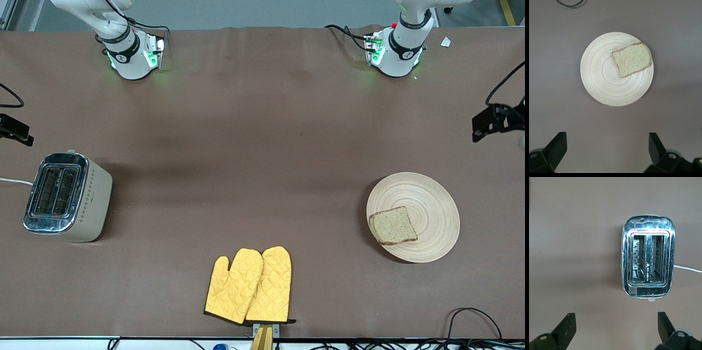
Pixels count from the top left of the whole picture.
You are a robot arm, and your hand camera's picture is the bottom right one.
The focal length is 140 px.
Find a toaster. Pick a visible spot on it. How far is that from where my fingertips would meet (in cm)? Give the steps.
Where the fingertips would meet: pixel (616, 314), depth ~ 16.4 cm
Toaster: pixel (648, 261), depth ~ 40.9 cm
Ahead = object depth - fingertip depth = 40.9 - 16.4 = 24.5 cm
Right of the fingertips ~ 7.7 cm
Down from the fingertips ~ -6.8 cm
Total distance = sqrt(ahead**2 + right**2 + down**2) = sqrt(24.5**2 + 7.7**2 + (-6.8)**2) = 26.6 cm
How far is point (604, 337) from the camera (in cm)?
65.0
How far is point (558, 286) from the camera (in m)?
0.61
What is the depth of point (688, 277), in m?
0.60
